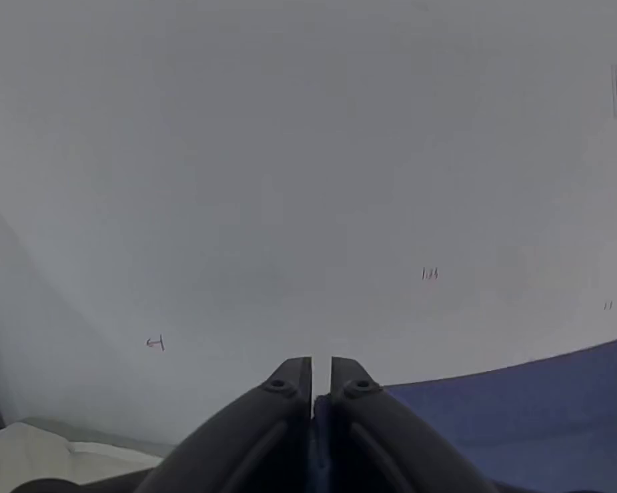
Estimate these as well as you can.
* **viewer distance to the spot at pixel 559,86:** 76.1 centimeters
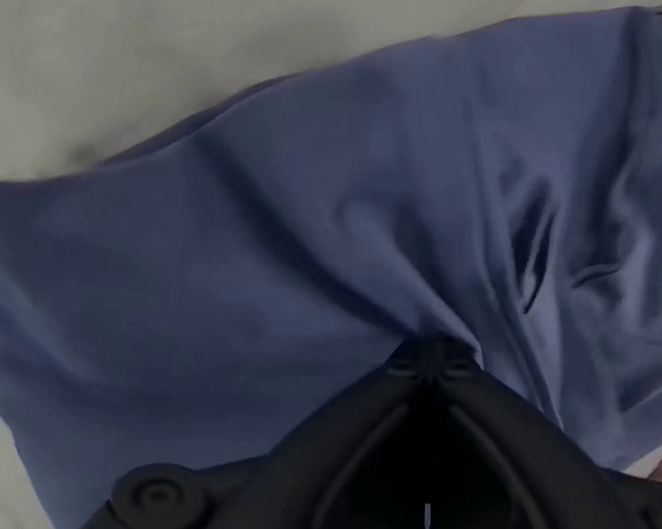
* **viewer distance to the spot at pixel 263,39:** 13.0 centimeters
